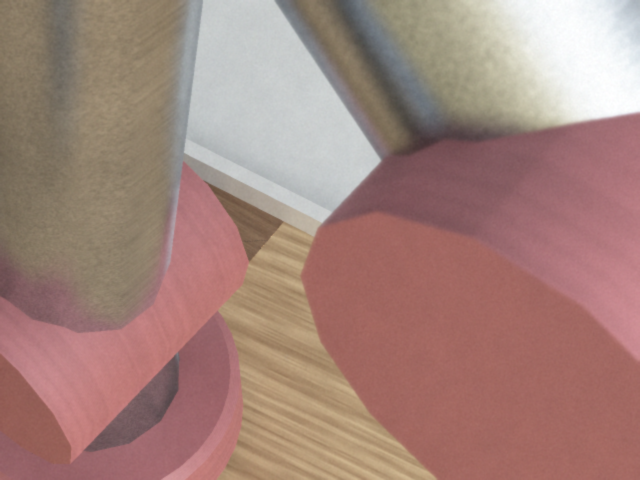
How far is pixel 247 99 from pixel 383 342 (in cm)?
49.0

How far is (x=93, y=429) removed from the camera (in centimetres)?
55.5

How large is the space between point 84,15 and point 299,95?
40.5 cm

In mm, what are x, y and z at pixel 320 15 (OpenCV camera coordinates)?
(0, -39, 260)

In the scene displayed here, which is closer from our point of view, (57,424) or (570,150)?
(570,150)

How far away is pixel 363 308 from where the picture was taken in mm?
281

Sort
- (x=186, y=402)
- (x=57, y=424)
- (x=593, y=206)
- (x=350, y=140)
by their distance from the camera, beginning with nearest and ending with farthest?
(x=593, y=206) < (x=57, y=424) < (x=186, y=402) < (x=350, y=140)

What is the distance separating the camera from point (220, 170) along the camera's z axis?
0.72 m

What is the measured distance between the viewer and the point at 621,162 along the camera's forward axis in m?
0.25

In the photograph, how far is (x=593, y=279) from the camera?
23.4cm

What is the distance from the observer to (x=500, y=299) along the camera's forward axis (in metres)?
0.25

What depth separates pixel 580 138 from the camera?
249 millimetres

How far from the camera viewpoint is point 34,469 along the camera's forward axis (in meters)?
0.62

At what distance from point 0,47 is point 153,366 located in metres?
0.21

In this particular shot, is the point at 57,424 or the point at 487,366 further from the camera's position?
the point at 57,424

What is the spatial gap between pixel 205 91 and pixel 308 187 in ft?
0.26

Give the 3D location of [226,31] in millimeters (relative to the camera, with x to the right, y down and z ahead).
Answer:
(-49, -109, 790)

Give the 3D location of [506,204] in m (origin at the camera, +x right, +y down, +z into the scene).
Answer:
(0.030, -0.006, 0.242)

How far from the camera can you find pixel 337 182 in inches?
28.96

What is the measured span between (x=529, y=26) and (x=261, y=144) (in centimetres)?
50.6

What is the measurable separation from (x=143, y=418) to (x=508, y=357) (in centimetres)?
37.7

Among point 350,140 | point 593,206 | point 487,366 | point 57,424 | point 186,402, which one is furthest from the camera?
point 350,140
